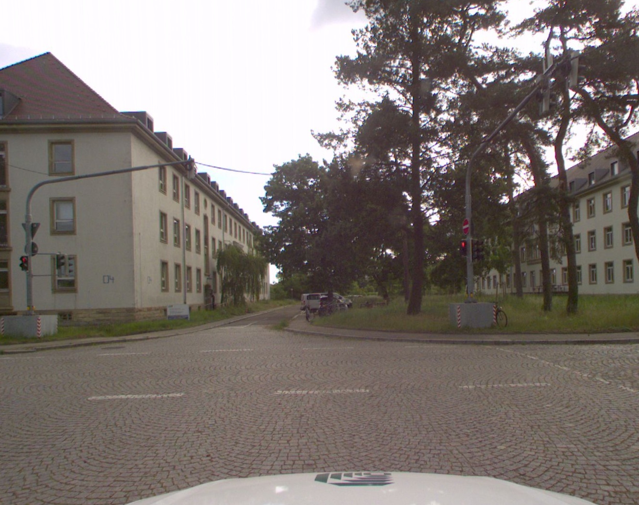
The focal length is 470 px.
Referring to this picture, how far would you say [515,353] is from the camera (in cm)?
1073

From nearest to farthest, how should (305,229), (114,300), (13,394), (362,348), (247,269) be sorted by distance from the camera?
1. (13,394)
2. (362,348)
3. (114,300)
4. (305,229)
5. (247,269)

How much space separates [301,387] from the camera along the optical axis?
25.2 ft

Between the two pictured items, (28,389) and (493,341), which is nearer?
(28,389)

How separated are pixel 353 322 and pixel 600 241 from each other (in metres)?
38.0

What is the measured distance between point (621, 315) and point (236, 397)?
1598 centimetres

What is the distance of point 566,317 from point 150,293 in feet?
81.1

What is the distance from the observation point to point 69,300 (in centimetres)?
2881

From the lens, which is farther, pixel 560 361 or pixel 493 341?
pixel 493 341

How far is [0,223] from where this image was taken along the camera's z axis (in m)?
32.1

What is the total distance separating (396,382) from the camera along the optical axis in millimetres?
7985

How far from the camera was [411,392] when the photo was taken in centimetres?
709

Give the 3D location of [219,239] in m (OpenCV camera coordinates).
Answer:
(-10.77, -1.20, 52.06)

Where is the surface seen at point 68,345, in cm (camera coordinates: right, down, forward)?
(-940, 350, 1797)

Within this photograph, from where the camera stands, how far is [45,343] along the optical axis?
737 inches

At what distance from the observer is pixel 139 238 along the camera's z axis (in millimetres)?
30125

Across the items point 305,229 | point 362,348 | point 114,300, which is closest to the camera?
point 362,348

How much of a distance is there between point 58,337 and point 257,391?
15.6 m

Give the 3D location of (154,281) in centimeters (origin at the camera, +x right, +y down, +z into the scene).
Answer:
(-1103, 198, 3214)

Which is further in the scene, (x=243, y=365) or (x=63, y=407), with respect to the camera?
(x=243, y=365)

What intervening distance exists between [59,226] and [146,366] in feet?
84.3

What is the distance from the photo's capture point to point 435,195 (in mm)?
25519

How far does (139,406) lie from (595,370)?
7956mm
